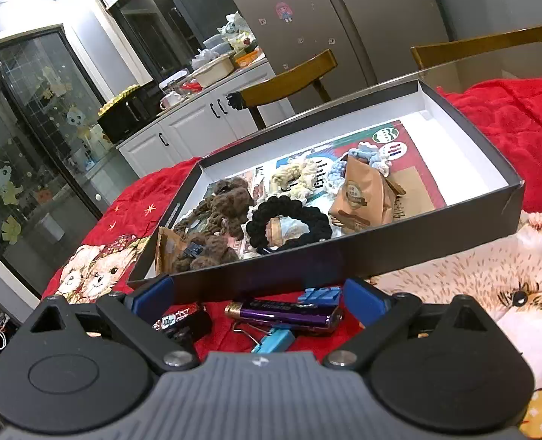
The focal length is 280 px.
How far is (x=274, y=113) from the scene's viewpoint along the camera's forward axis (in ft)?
5.602

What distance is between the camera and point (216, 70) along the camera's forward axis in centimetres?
164.3

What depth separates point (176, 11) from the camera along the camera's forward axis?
5.547ft

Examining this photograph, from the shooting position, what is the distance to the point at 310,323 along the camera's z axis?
162 millimetres

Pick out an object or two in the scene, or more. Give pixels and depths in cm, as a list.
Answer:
- box (378, 257): 16.4 cm
- blue clip (319, 294): 18.1 cm
- light-blue binder clip (276, 342): 16.7 cm
- black scrunchie (289, 223): 24.0 cm
- purple battery (283, 310): 17.8 cm
- brown packet (363, 196): 17.9 cm

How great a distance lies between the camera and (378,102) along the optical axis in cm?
30.1

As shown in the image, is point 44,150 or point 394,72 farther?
point 44,150

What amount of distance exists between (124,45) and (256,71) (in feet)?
4.156

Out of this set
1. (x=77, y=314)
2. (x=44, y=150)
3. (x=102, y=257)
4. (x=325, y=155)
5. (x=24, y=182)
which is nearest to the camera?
(x=77, y=314)

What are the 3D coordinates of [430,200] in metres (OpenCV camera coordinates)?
(0.120, -0.014, 0.189)

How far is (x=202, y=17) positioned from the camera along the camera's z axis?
1703mm

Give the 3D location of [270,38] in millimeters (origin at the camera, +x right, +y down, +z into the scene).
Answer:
(5, -848, 1128)

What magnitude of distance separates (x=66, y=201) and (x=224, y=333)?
1983mm

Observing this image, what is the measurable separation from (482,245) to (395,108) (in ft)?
0.701

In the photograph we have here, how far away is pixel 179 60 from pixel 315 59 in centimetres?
158.3

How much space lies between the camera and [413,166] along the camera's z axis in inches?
8.86

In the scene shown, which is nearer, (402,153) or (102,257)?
(402,153)

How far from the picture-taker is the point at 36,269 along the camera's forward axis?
1.252 meters
